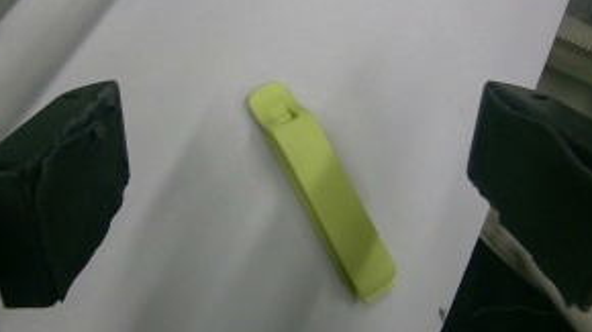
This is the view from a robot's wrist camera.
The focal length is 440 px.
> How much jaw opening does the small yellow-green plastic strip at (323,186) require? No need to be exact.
Probably around 15 mm.
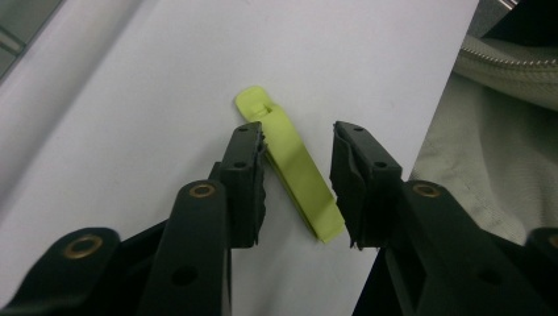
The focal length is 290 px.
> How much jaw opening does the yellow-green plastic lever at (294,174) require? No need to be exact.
Probably around 14 mm.
